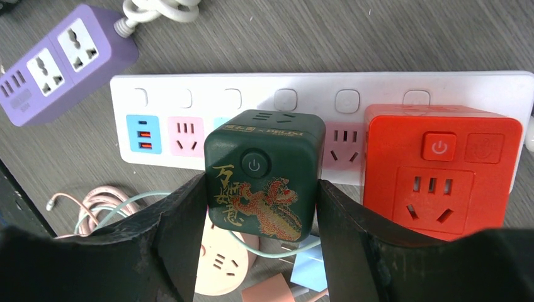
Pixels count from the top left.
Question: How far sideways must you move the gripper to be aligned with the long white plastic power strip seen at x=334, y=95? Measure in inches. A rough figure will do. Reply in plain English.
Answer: 2 in to the right, more or less.

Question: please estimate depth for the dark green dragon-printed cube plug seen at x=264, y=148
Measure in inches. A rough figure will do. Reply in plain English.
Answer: It's about 5 in away.

